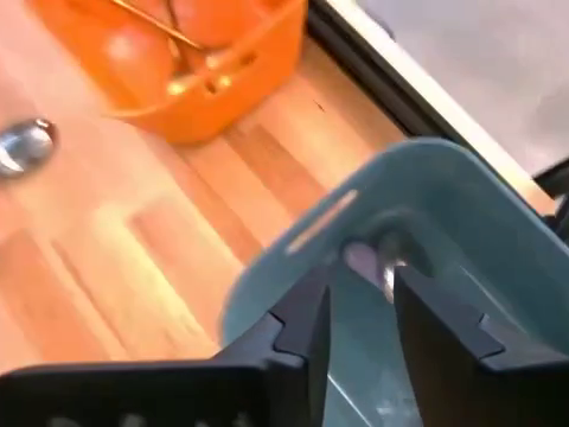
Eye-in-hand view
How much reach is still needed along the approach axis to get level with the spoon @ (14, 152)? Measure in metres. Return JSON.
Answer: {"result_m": 0.164}
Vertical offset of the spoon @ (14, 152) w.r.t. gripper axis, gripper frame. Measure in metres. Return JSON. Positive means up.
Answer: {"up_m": 0.003}
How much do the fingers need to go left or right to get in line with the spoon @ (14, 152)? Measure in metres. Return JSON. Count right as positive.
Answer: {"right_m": -0.232}
